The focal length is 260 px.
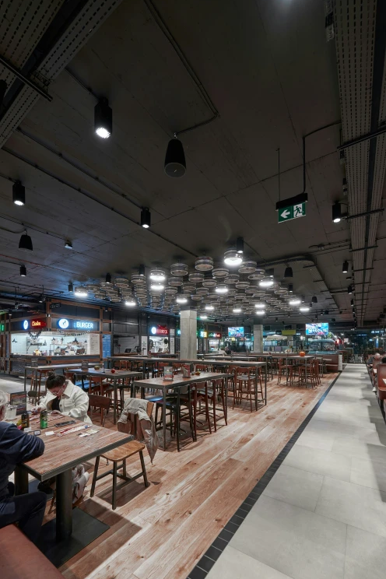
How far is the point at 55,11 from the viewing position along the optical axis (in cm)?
159

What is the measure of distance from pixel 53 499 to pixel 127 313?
51.8 ft

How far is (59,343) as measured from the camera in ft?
50.6

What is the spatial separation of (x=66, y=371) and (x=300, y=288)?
29.0ft

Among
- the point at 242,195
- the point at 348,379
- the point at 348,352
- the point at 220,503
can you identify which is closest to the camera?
the point at 220,503

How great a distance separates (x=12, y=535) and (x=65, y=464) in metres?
0.39

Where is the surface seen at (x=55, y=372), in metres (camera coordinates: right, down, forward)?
(-4.14, 2.50, 7.78)

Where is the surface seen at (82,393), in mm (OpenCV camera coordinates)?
(-1404, 1325, 3289)

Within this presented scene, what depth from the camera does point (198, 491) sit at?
283 cm

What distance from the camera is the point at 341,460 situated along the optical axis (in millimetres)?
3620

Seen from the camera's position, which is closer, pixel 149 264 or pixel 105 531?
pixel 105 531

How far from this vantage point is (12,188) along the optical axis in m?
3.77

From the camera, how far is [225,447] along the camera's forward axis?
404 cm

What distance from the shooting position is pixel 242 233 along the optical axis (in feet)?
17.6

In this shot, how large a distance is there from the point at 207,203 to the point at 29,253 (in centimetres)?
517

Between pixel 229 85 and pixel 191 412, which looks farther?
pixel 191 412

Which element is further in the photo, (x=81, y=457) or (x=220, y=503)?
(x=220, y=503)

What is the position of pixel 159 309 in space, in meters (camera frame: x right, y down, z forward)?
(-2.21, 1.30, 16.90)

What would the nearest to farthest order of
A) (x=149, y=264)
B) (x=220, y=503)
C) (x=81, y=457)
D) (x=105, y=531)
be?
(x=81, y=457) < (x=105, y=531) < (x=220, y=503) < (x=149, y=264)

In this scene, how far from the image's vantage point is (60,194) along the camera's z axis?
393 centimetres

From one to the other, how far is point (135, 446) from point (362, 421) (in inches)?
195

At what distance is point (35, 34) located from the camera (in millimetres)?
1685

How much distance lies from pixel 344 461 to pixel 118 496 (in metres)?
3.02
